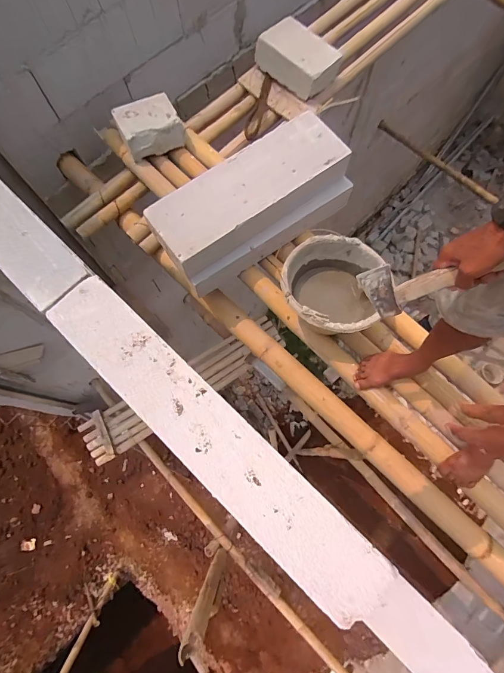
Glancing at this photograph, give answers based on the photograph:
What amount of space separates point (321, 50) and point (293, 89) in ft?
0.549

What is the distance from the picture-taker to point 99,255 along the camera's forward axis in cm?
185.9

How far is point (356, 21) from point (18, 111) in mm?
1421

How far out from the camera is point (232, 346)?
107.46 inches

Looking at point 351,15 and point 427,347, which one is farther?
point 351,15

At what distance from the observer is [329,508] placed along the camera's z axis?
44.1 centimetres

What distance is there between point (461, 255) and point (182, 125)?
1.063 metres

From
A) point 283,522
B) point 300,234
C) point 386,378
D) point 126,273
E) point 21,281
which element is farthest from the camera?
point 126,273

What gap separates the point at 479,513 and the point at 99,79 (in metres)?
1.890

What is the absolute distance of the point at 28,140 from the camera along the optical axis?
125.5cm

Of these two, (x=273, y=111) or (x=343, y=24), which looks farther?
(x=343, y=24)

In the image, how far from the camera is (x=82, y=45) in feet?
3.763

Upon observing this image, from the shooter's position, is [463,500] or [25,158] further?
[25,158]

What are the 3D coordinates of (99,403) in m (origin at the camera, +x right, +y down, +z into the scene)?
(-1.176, 0.527, 2.644)

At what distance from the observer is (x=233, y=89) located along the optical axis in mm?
1423

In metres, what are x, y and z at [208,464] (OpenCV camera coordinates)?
(-0.059, 0.173, 0.457)

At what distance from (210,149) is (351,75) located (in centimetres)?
72.9

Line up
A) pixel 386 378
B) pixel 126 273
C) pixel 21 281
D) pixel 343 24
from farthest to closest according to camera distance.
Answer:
pixel 126 273, pixel 343 24, pixel 386 378, pixel 21 281

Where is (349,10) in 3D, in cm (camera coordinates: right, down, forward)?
(42.0, -139.7, 154.4)

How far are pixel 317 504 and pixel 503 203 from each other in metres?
0.451

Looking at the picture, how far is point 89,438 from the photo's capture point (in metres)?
2.507

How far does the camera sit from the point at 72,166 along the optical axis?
54.00 inches

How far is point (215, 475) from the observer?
45.3 centimetres
